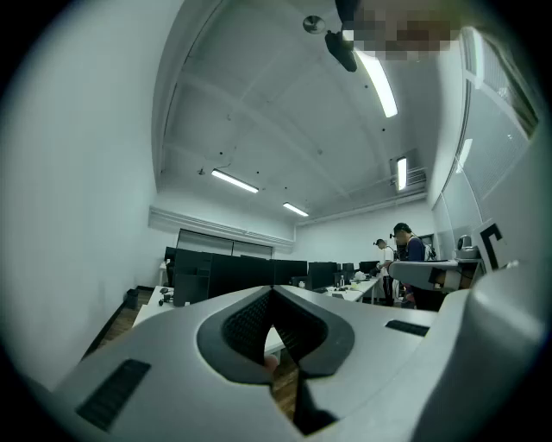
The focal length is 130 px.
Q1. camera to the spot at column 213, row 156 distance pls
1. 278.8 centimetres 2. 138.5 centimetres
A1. 1

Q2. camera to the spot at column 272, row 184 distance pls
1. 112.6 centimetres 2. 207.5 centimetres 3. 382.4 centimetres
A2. 3

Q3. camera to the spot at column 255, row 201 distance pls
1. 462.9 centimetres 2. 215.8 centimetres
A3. 1

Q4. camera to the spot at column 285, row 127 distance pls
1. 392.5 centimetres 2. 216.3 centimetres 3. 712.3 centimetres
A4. 2

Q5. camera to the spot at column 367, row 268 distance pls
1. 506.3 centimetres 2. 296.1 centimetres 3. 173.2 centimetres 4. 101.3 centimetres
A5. 2

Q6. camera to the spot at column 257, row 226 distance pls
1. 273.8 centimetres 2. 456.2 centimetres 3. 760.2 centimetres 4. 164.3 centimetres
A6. 2

